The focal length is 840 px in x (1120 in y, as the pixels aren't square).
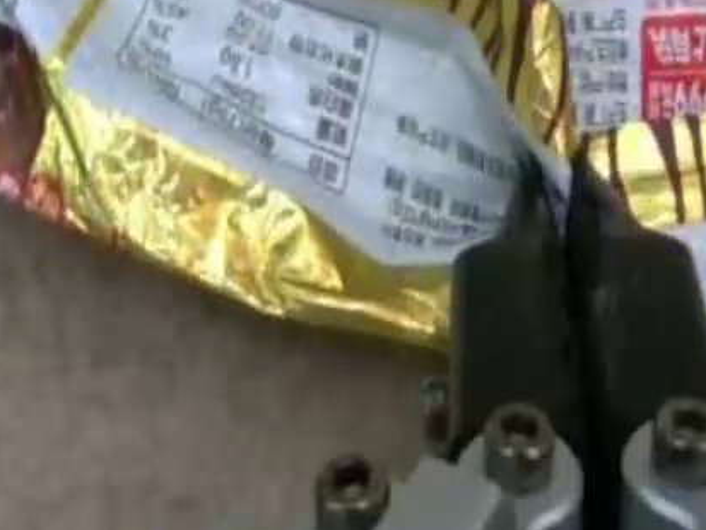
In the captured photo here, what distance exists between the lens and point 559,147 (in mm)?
126

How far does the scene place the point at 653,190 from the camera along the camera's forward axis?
12.3 cm

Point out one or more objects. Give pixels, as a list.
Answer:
- snack wrapper [339, 89]

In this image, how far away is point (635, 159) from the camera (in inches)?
4.86

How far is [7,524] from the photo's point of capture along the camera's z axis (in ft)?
0.385

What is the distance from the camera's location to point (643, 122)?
12.4cm

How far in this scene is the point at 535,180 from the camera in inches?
5.01
